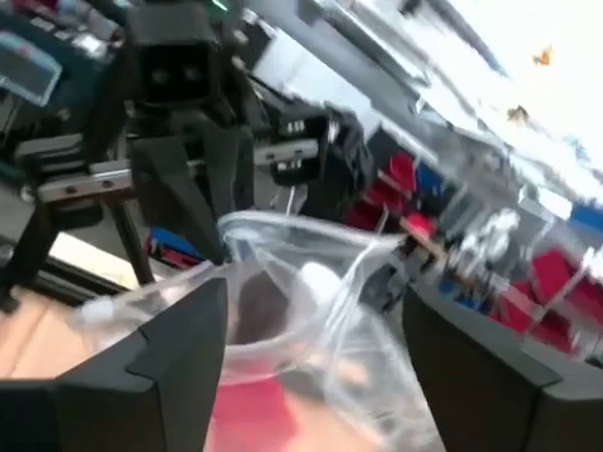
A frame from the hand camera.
Q1. Estimate the camera's range to the bag near (302,295). Reply in plain English.
A1. The camera's distance to the bag near (302,295) comes out to 0.6 feet.

Q2. In terms of distance from the camera, does point (9,26) exceed point (547,227)? Yes or no?
A2. No.

Q3. How far away does point (508,171) sit from the point where this was shot? Reply in plain English.
A3. Measured from the camera, point (508,171) is 15.1 feet away.

